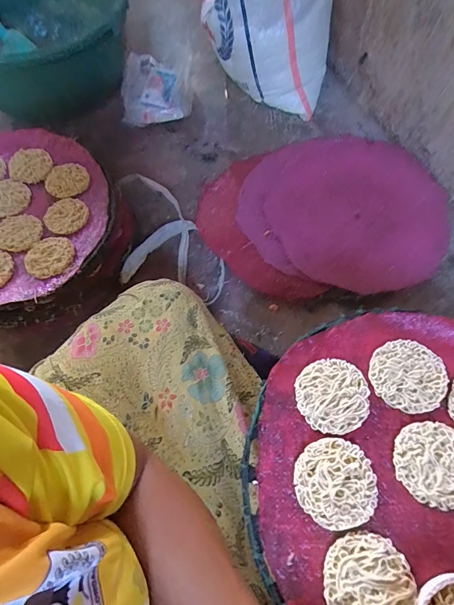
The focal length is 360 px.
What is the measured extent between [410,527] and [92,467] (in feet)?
0.94

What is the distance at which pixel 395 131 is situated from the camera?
0.76 meters

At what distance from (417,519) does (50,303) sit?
23.07 inches

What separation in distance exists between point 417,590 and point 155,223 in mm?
635

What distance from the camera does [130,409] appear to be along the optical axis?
0.42 meters

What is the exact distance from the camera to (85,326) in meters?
0.49

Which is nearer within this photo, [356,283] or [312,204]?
[356,283]

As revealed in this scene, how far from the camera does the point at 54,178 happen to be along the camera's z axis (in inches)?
25.12

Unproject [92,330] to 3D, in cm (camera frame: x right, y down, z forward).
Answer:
(-18.0, 3.8, 47.8)

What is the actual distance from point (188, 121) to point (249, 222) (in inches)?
12.91

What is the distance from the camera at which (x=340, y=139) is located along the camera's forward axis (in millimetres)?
805

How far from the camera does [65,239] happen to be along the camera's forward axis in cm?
58.2

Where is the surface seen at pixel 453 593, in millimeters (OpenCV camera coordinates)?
(188, 242, 298)

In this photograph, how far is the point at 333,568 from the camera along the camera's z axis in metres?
0.31

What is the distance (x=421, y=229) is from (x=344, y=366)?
460mm

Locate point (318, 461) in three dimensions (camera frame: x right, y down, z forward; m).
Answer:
(0.087, 0.153, 0.342)

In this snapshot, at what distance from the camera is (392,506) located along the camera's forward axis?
33.3 cm

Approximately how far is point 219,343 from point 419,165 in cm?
57.5

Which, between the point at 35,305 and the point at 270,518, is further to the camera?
the point at 35,305

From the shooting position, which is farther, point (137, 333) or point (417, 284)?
point (417, 284)

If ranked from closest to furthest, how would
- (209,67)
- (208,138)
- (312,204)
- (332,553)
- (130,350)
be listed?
(332,553)
(130,350)
(312,204)
(208,138)
(209,67)

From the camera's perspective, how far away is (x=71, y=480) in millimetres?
226

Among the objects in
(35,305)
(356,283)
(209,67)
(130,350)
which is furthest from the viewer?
(209,67)
